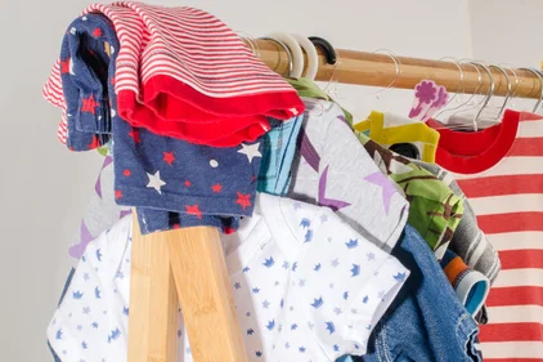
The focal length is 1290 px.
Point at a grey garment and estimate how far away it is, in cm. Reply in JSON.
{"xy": [345, 177], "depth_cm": 112.3}
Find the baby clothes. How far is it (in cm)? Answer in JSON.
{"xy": [528, 245], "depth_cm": 139.4}
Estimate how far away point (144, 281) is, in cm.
116.4
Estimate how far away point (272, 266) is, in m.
1.163
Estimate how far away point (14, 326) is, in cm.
148.3
